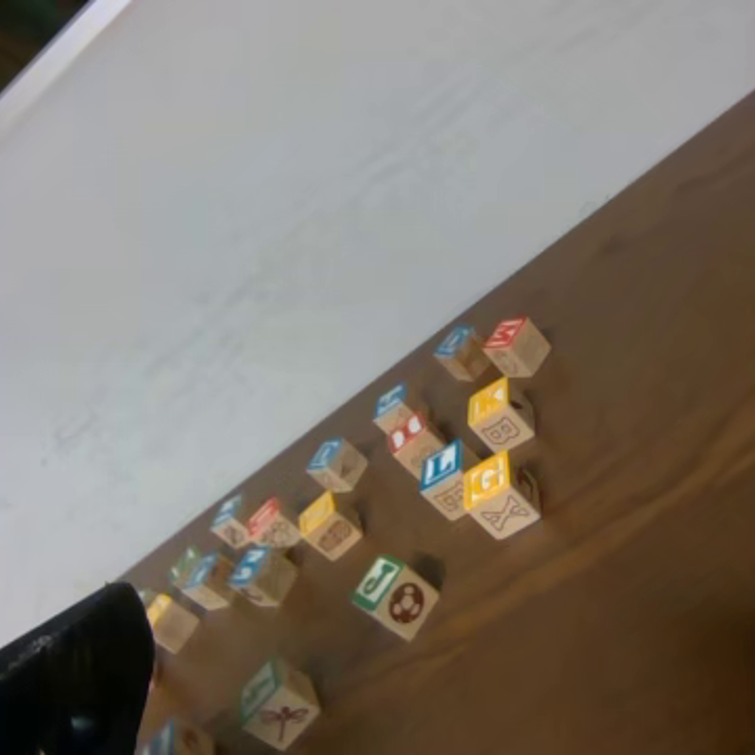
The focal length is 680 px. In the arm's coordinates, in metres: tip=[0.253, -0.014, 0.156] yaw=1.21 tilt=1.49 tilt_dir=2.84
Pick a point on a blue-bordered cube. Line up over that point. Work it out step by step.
Blue-bordered cube: at (456, 460)
Where the gripper would land: below the picture
Gap right in the picture ≈ -0.105 m
Gap up in the picture ≈ 0.252 m
Picture right, in the arm's axes = (cos(yaw), sin(yaw)) = (cos(1.21), sin(1.21)) = (0.353, 0.936)
Picture up, in the arm's axes = (-sin(yaw), cos(yaw)) = (-0.936, 0.353)
Move = gap right × picture right + gap up × picture up = -0.105 × (0.353, 0.936) + 0.252 × (-0.936, 0.353) = (-0.273, -0.009) m
Goal = tip + move = (0.253, -0.014) + (-0.273, -0.009) = (-0.020, -0.023) m
Length of the move = √((-0.273)² + (-0.009)²) = 0.273 m
Already lined up (within 0.02 m)? 0.273 ≥ 0.02, so no
